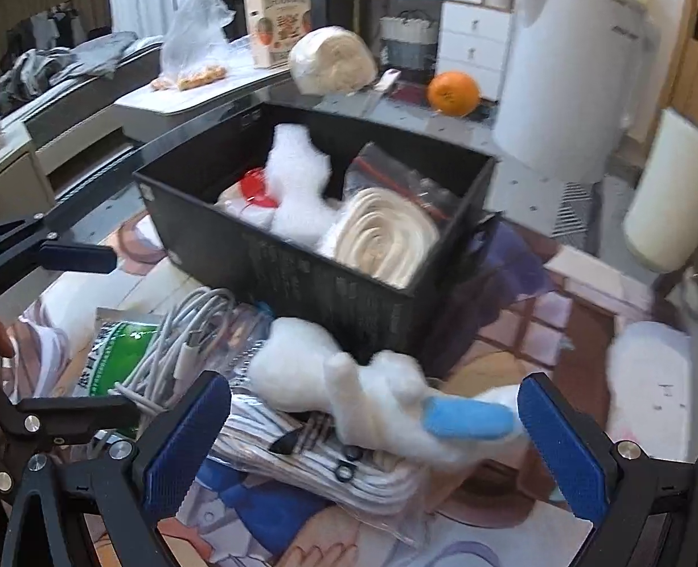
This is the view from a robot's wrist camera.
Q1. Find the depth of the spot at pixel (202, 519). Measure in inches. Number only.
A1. 4.7

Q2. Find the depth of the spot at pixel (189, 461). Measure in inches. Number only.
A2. 3.0

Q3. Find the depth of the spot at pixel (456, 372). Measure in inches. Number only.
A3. 6.6

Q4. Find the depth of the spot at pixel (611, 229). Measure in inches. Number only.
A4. 9.9

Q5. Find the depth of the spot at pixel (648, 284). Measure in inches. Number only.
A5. 8.0

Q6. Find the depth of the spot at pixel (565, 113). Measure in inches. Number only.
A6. 10.3

